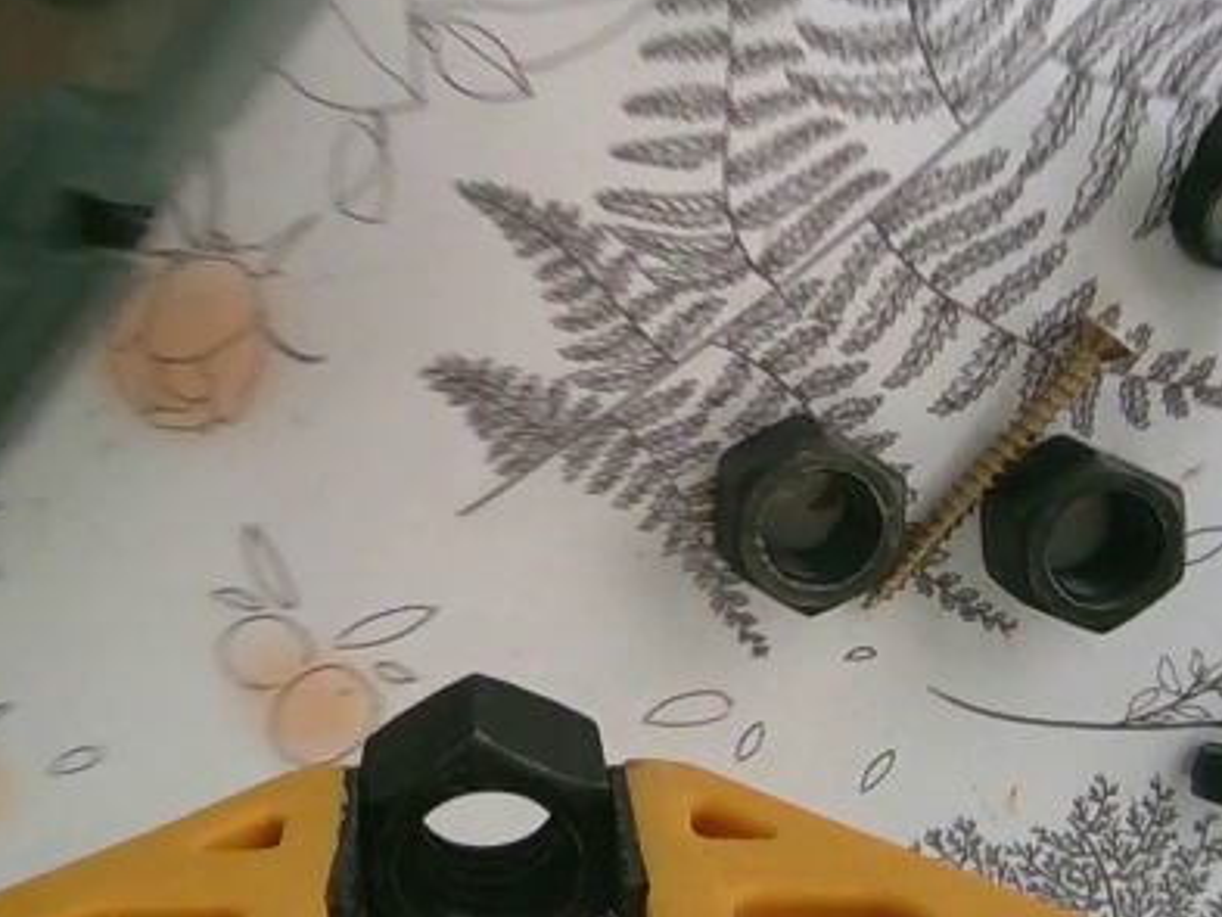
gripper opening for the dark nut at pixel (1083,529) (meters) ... 0.021
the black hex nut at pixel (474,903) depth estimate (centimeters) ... 9.4
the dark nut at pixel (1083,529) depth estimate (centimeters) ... 13.2
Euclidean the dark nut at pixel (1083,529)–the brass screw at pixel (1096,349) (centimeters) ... 2.0
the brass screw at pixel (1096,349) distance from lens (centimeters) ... 12.7
